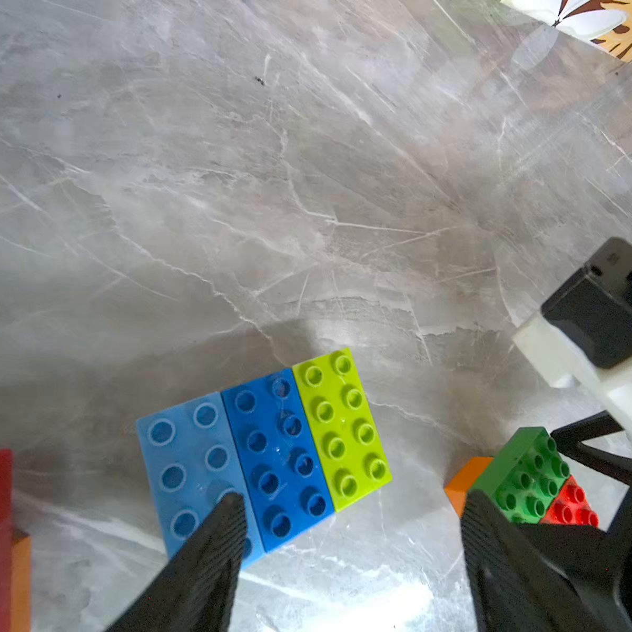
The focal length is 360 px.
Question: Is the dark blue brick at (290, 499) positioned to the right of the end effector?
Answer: No.

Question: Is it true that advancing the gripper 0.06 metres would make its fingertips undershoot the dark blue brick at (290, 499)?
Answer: No.

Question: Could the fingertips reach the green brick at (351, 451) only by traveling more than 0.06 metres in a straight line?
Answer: Yes.

